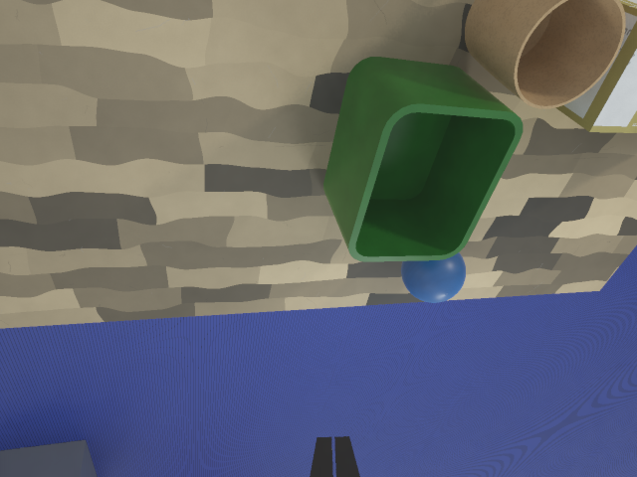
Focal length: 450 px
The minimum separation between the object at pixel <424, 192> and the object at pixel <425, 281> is 0.042 meters.
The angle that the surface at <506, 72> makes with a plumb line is 1°.
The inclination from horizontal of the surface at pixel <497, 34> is 88°.
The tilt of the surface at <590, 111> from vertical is 0°.
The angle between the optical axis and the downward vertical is 43°.
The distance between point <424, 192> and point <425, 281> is 0.089 meters.
